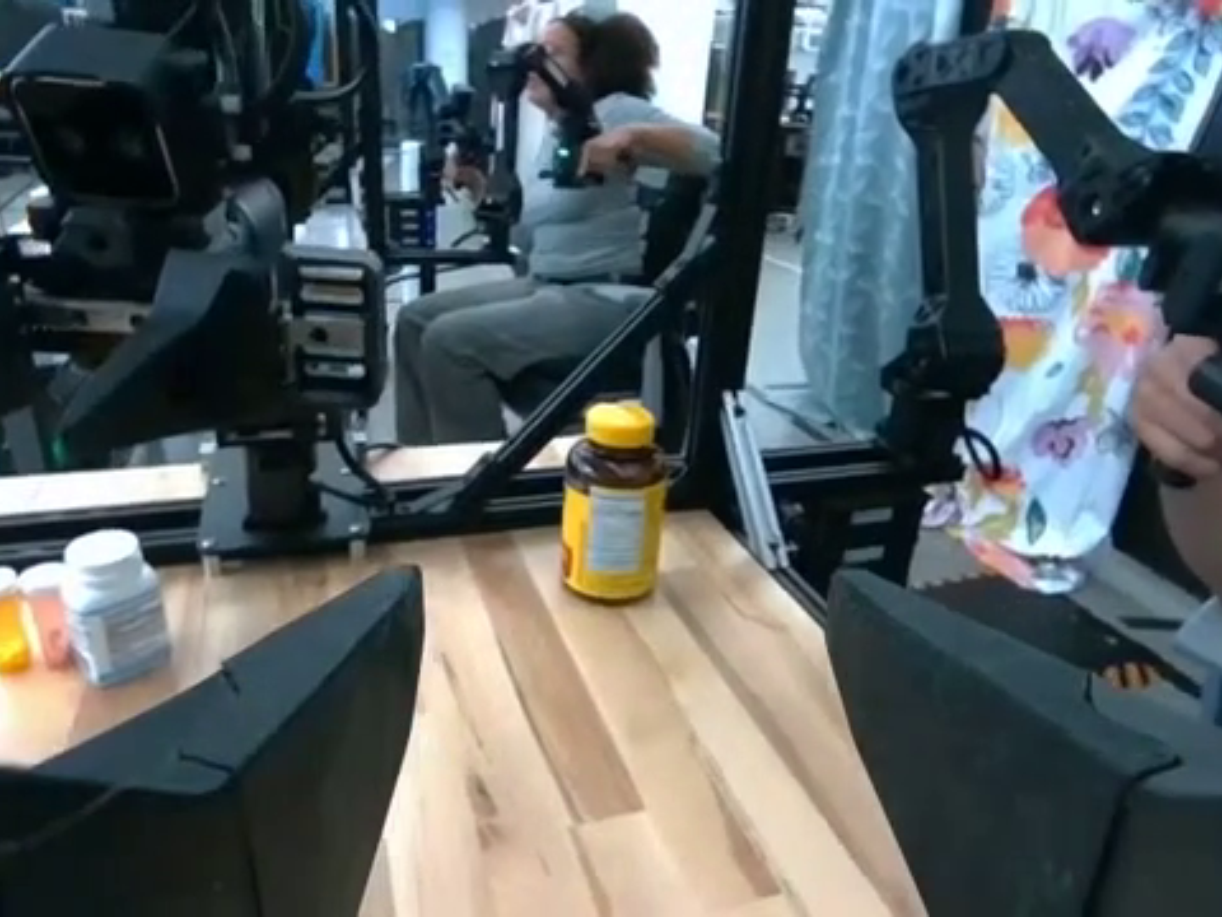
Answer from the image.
If the arm adds an item to the right end of the row formed by the white bottle at [113, 584] and the yellow cap at [617, 419], which one does it go next to, the white bottle at [113, 584] or the yellow cap at [617, 419]?
A) the white bottle
B) the yellow cap
-> B)
Which of the white bottle at [113, 584] or the yellow cap at [617, 419] would a wiper moving upward from the image's bottom border reach sooner?
A) the yellow cap
B) the white bottle
-> B)
Reading the picture as a north-up map, is the yellow cap at [617, 419] further south than the white bottle at [113, 584]?
A) no
B) yes
-> A)
If this image were mirrored top-to-bottom, would the white bottle at [113, 584] then be to the right or left of the yellow cap at [617, 419]?
A) left
B) right
-> A)
